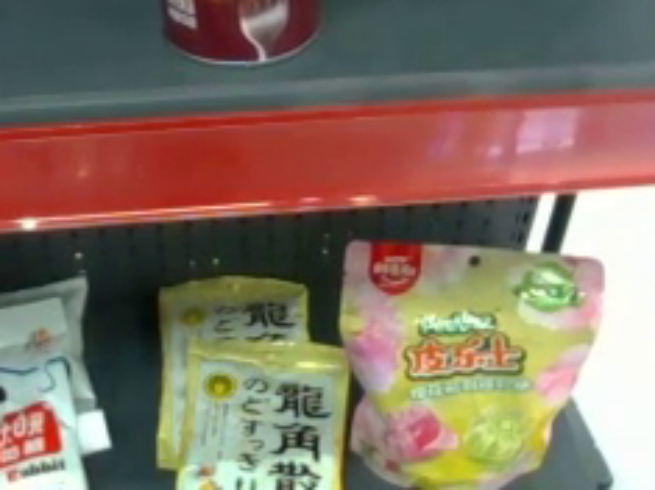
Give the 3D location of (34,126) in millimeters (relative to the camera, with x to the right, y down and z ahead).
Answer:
(-112, -45, 344)

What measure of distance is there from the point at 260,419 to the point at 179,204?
1.273 feet

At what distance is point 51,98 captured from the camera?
0.351 meters

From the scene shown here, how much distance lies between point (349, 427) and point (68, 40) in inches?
17.53

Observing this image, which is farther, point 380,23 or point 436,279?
point 436,279

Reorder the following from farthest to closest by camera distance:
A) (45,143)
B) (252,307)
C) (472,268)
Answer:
(252,307), (472,268), (45,143)

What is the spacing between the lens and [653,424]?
1399 millimetres

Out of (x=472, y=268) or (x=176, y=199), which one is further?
(x=472, y=268)

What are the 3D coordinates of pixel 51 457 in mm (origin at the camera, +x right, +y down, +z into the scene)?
(-209, 162, 670)

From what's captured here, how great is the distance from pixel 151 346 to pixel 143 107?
0.466m

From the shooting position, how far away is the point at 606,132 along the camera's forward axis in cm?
38.0

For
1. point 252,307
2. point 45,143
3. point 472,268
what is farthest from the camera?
point 252,307

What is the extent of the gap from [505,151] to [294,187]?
8.6 cm

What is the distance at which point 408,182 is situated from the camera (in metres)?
0.373

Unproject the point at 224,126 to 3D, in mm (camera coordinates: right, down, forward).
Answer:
(-40, -45, 352)

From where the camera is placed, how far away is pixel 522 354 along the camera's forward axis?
25.03 inches

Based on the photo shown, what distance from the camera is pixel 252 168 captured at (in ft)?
1.179

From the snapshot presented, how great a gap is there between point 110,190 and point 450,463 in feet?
1.369

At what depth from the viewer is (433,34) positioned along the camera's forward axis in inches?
15.36

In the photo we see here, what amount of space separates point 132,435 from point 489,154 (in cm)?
45.7

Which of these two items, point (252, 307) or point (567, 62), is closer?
point (567, 62)

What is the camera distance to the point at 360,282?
631 millimetres

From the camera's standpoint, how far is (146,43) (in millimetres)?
384
